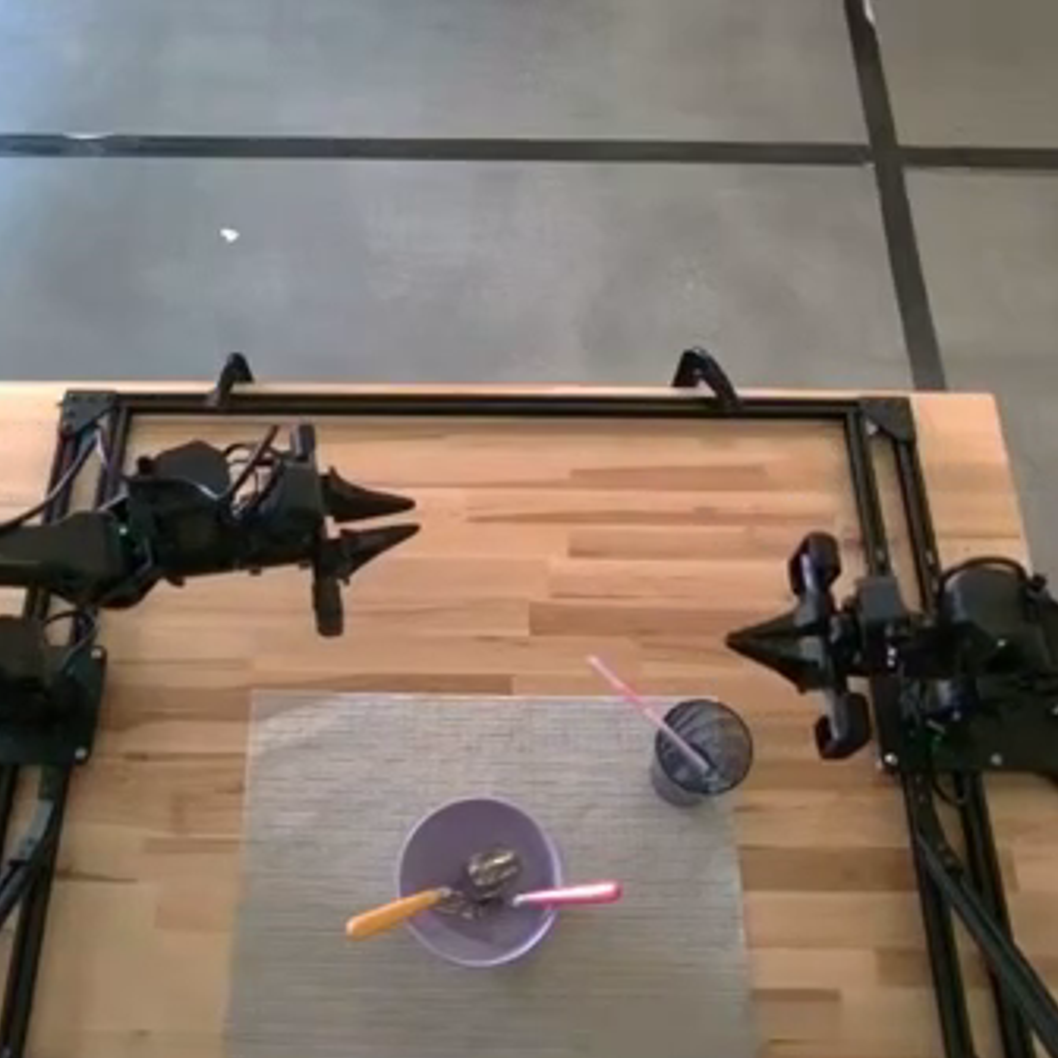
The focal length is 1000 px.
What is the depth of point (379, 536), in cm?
84.7
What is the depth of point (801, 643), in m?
0.82
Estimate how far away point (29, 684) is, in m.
0.91
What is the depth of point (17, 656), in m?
0.90
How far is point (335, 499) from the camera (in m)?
0.85
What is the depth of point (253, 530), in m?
0.82
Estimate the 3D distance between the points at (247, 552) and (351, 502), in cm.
10.0
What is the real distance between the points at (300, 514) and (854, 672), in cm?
47.1
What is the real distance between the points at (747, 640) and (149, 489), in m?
0.49
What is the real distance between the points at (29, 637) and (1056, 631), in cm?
89.8
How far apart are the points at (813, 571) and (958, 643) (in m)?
0.13
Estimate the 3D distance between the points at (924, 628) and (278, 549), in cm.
53.3
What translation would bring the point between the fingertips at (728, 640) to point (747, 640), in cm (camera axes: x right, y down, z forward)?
1.4, -0.1, -0.8
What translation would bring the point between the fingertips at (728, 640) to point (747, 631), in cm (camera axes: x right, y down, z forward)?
1.5, -0.8, -0.4
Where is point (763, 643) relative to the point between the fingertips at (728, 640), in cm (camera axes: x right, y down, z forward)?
2.6, 0.2, -1.1
